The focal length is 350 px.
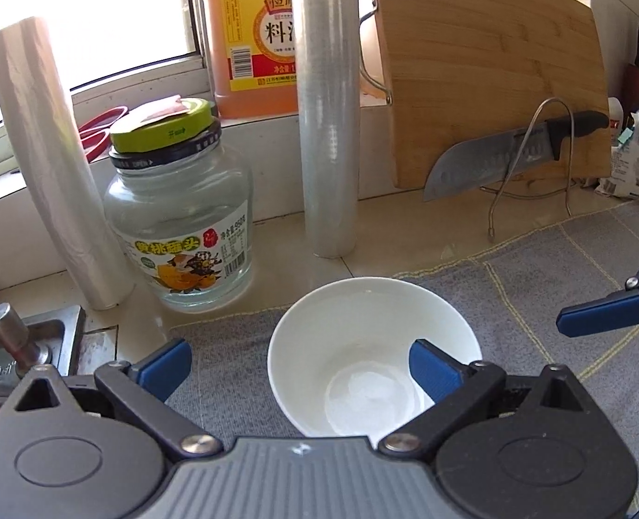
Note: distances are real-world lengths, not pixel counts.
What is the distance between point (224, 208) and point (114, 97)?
0.828ft

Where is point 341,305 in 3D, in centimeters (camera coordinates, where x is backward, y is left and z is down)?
(-20.3, -1.3, 2.7)

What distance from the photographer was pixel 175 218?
205 mm

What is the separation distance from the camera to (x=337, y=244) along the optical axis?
0.992ft

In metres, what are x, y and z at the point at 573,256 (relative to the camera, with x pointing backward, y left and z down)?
(-0.298, -0.275, -0.004)

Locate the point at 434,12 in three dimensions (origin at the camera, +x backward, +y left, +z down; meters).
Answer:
(-0.244, -0.109, -0.226)

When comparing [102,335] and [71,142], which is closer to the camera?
[71,142]

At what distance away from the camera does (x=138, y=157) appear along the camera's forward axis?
0.604 feet

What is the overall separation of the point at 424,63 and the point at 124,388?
310 millimetres

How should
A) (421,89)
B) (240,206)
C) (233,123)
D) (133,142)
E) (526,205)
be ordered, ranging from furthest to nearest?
(526,205) > (233,123) > (421,89) > (240,206) > (133,142)

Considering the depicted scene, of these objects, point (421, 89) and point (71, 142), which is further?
point (421, 89)

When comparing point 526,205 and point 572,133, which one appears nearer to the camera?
point 572,133

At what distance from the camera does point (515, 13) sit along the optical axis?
0.840 feet

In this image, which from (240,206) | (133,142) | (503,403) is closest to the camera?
(503,403)

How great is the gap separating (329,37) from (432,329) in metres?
0.20

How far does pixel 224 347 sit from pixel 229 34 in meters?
0.26

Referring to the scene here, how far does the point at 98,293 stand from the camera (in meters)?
0.25

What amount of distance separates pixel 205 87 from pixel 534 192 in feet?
1.45

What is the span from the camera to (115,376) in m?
0.08

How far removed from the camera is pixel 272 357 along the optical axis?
0.16m

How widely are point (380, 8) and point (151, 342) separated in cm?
33.3

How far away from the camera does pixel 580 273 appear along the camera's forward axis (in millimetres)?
277

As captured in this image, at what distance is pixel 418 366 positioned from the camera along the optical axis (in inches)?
5.11
